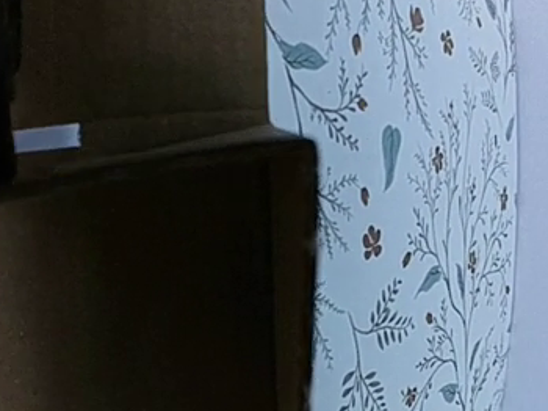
### I need to know: is the spot at pixel (x=2, y=405) over 40 millimeters from the camera?
a: No b: Yes
b

### I need to know: is the spot at pixel (x=205, y=301) over 50 millimeters from the camera?
a: Yes b: No
a

### I need to know: is the spot at pixel (x=396, y=96) over 200 millimeters from the camera?
a: Yes b: No
a

### I need to know: is the spot at pixel (x=46, y=399) over 200 millimeters from the camera?
a: No b: Yes
a

### I need to know: is the spot at pixel (x=324, y=388) over 500 millimeters from the camera?
a: No b: Yes
a

### I need to know: is the spot at pixel (x=337, y=156) over 170 millimeters from the camera?
a: Yes b: No
a

### Camera distance of the spot at pixel (x=465, y=267)?
a: 725 millimeters b: 340 millimeters
b

### Estimate the distance that separates the spot at pixel (x=205, y=301) and the spot at pixel (x=46, y=399).
a: 39 millimeters b: 19 millimeters
a

